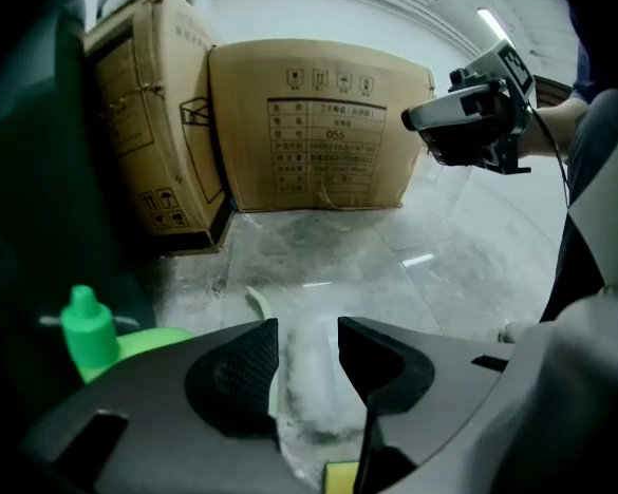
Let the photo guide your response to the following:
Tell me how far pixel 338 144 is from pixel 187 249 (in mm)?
455

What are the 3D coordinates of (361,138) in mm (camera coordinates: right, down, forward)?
(133, -269, 341)

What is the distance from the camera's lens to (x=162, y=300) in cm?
25.9

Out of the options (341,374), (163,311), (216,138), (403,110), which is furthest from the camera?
(216,138)

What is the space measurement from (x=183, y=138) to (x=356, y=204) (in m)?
0.476

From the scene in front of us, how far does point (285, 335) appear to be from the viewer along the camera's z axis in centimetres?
24.4

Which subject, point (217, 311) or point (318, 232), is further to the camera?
point (318, 232)

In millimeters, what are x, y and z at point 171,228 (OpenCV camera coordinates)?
(-306, -40, 288)

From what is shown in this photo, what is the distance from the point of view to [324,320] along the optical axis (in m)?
0.264

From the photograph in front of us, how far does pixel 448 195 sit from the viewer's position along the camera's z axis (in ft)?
2.161

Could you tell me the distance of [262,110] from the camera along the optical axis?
10.87 inches

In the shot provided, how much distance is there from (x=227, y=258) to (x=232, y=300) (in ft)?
0.374

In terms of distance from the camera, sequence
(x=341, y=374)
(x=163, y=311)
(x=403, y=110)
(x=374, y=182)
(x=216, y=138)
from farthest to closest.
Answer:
(x=374, y=182)
(x=216, y=138)
(x=403, y=110)
(x=163, y=311)
(x=341, y=374)

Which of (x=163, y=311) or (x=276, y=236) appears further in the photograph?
(x=276, y=236)

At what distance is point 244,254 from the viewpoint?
36.0 centimetres

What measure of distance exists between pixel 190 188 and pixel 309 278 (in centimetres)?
29.2

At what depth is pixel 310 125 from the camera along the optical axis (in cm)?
31.0

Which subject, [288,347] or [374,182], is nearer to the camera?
[288,347]

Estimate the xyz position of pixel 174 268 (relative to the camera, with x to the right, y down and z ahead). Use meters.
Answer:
(-0.325, 0.055, 0.317)

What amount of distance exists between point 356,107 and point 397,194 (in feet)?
1.005

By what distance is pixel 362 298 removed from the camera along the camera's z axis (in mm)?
294

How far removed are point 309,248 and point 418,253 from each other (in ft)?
0.950

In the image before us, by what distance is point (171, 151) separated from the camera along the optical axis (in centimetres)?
18.7
